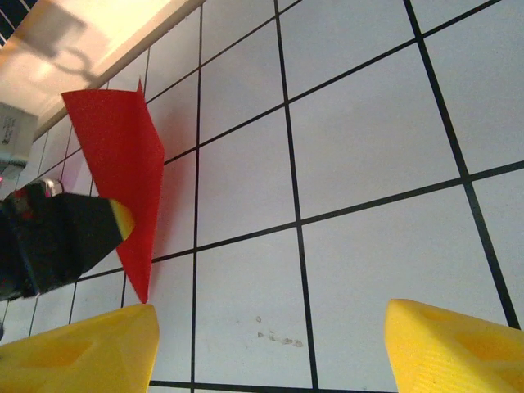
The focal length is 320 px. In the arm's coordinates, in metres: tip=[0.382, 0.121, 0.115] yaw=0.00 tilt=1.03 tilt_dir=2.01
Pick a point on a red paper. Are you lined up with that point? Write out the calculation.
Red paper: pixel (108, 127)
Spot straight below the gripper: (382, 329)
Gap right in the picture ≈ -0.175 m
Gap up in the picture ≈ 0.162 m
Picture right, in the arm's axes = (cos(yaw), sin(yaw)) = (cos(0.00), sin(0.00)) = (1.000, 0.000)
Picture up, in the arm's axes = (-sin(yaw), cos(yaw)) = (0.000, 1.000)
Move = gap right · picture right + gap up · picture up = -0.175 · (1.000, 0.000) + 0.162 · (0.000, 1.000) = (-0.175, 0.162) m
New position = tip + move = (0.382, 0.121) + (-0.175, 0.162) = (0.207, 0.283) m
Length of the move = √((-0.175)² + 0.162²) = 0.238 m
Lined up (within 0.02 m)? 0.238 ≥ 0.02, so no
